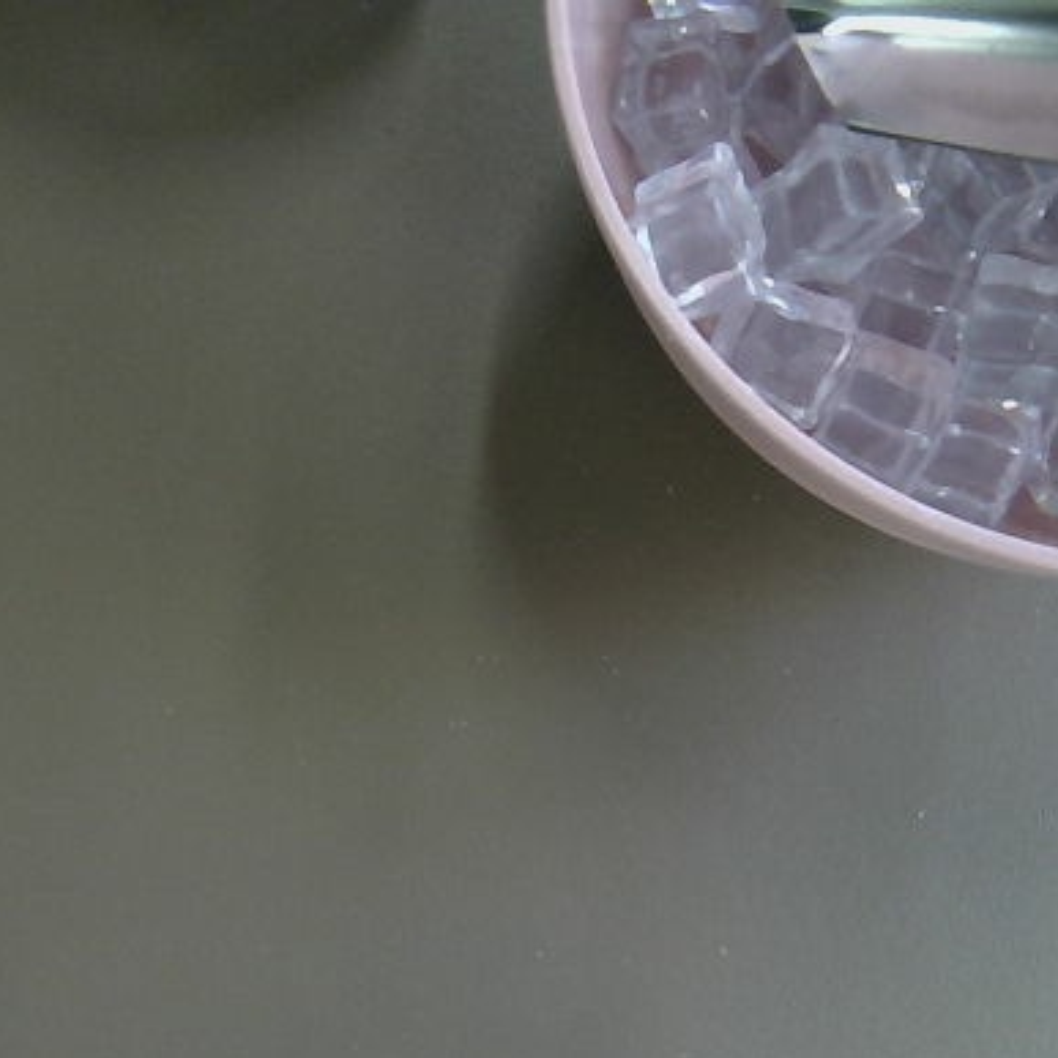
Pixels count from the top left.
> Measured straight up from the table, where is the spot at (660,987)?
0 inches
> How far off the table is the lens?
11 inches
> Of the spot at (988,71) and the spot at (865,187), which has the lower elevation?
the spot at (865,187)
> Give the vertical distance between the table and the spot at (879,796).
0 inches
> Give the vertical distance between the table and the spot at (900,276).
2 inches
